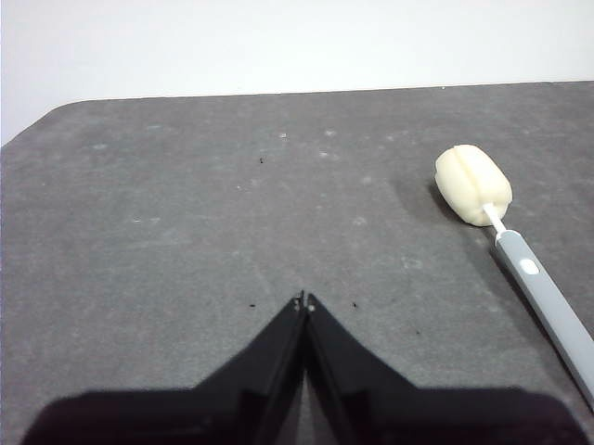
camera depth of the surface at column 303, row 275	319 millimetres
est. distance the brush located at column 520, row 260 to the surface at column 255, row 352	266 millimetres
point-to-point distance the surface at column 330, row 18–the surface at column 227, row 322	546 millimetres
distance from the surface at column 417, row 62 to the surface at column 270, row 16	251 millimetres
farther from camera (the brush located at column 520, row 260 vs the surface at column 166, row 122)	The surface at column 166, row 122
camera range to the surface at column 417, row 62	705 millimetres
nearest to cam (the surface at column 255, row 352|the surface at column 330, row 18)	The surface at column 255, row 352
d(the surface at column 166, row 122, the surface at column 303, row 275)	393 millimetres
